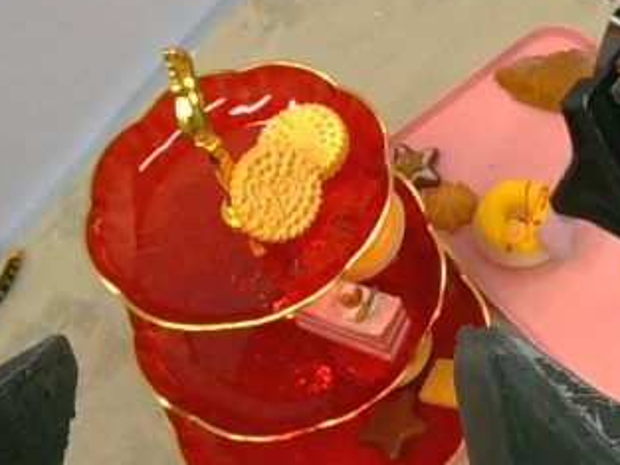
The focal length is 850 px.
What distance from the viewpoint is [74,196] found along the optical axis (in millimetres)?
779

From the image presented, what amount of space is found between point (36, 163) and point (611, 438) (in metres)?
0.756

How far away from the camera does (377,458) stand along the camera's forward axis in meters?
0.575

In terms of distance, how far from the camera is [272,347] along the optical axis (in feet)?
1.672

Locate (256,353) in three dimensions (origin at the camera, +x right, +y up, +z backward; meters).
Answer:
(-0.032, -0.071, -0.509)

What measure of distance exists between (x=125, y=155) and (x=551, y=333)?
0.323m

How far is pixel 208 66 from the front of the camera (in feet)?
2.677

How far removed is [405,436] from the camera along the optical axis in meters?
0.574

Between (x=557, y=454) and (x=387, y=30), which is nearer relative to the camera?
(x=557, y=454)

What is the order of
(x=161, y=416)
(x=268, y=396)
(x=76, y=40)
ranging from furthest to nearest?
(x=76, y=40) > (x=161, y=416) > (x=268, y=396)

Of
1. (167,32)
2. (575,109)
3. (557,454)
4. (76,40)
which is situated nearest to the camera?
(557,454)

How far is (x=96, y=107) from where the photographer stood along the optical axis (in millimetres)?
811

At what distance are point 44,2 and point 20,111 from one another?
0.098 m

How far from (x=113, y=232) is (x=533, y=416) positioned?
34.5cm

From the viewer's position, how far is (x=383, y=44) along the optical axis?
771 mm

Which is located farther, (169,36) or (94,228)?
(169,36)

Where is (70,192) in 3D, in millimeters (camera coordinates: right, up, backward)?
(-219, 37, -782)

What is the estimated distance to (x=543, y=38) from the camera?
28.46 inches

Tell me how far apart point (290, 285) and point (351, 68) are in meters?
0.411

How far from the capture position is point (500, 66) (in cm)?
72.1

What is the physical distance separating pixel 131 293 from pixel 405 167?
0.326 m

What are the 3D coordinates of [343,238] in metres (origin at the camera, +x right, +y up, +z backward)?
(0.016, -0.002, -0.404)

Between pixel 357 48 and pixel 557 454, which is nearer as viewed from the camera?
pixel 557 454
